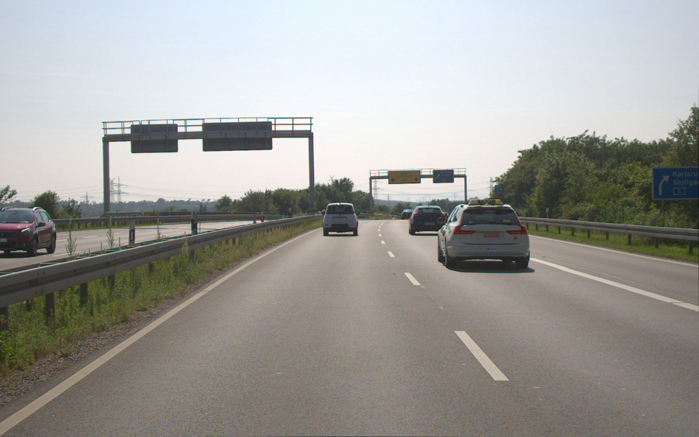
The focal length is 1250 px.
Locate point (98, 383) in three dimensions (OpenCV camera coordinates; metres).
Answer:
(-2.07, 1.40, 10.36)

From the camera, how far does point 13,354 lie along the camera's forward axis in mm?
11057

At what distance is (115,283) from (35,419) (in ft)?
33.0

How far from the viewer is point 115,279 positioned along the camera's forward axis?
61.6 ft

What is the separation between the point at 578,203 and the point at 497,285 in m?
43.3

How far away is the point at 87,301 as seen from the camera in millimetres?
15988

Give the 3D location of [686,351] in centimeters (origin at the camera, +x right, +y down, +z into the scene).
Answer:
(342, 138, 1259)

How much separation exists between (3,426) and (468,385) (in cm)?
389

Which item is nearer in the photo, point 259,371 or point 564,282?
point 259,371

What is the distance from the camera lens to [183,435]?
8062 mm

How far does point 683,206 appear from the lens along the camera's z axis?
4467 centimetres

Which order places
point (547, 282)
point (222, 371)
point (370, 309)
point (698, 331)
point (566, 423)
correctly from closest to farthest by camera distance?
point (566, 423) < point (222, 371) < point (698, 331) < point (370, 309) < point (547, 282)

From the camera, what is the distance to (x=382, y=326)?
49.0ft

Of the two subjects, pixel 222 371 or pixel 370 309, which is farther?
pixel 370 309

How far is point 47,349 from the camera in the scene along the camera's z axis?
12281 millimetres

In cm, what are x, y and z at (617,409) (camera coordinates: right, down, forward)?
(199, 143, 921)

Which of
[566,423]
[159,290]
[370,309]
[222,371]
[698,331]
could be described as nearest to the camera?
[566,423]

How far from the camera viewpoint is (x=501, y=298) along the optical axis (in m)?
19.3

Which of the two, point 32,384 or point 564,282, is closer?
point 32,384

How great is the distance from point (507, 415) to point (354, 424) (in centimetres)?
116

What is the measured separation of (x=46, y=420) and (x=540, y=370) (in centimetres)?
465

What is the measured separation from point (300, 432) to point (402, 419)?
836 millimetres

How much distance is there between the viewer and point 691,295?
1990 centimetres
